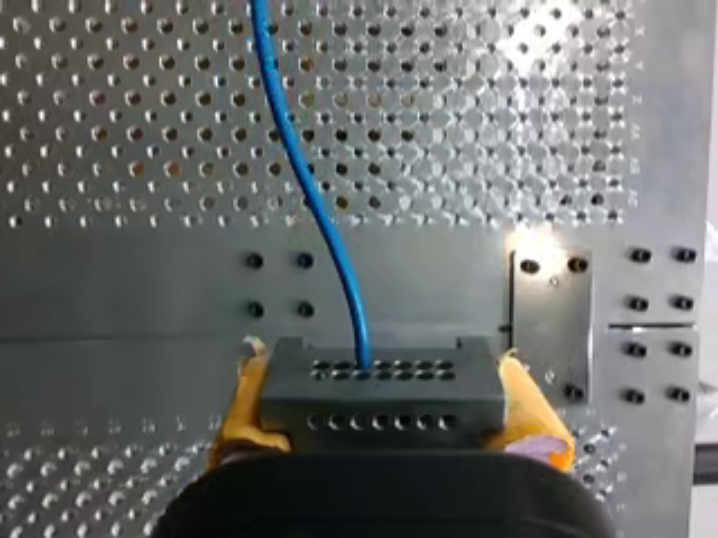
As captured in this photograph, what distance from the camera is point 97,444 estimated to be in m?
0.415

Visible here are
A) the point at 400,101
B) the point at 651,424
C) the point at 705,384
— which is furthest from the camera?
the point at 705,384

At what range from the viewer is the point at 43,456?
41.4cm

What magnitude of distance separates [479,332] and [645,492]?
0.512 feet

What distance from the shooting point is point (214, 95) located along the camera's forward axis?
15.79 inches

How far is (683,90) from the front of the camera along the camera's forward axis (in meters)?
0.419

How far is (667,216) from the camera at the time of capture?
0.426 m

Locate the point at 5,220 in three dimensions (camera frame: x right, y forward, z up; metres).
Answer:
(-0.206, 0.400, 0.028)

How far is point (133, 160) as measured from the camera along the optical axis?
0.402 meters

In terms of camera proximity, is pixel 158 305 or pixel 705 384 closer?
pixel 158 305

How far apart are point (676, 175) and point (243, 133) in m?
0.269

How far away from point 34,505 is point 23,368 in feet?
0.281

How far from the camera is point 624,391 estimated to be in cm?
43.4

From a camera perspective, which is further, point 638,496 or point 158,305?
point 638,496

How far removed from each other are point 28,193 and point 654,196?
1.241 feet

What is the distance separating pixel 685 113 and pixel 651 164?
3.7cm

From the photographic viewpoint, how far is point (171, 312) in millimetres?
411

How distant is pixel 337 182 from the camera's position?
410 millimetres

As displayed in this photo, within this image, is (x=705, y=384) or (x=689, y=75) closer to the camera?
(x=689, y=75)

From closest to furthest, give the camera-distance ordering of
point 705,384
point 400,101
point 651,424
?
point 400,101
point 651,424
point 705,384

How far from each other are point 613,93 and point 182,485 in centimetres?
36.0

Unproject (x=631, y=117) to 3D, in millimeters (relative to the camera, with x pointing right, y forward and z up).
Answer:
(168, 419, 93)

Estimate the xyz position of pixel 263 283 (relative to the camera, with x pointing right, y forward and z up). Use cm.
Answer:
(-5.8, 41.3, -0.9)
